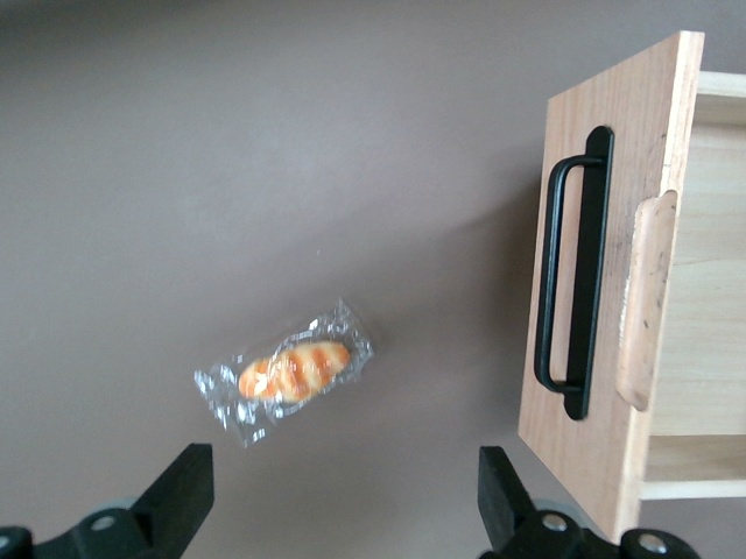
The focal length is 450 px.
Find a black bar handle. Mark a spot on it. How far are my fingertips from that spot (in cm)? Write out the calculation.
Where the fingertips would meet: pixel (342, 430), depth ≈ 16.3 cm
Black bar handle: pixel (597, 157), depth ≈ 30.2 cm
Ahead = object depth - fingertip depth = 30.2 - 16.3 = 13.9 cm
Right of the fingertips ≈ 16.1 cm
Down from the fingertips ≈ -13.8 cm
Total distance = √(ahead² + right² + down²) = √(13.9² + 16.1² + (-13.8)²) = 25.4 cm
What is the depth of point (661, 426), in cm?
41.1
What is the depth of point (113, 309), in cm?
49.2
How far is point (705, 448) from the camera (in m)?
0.385
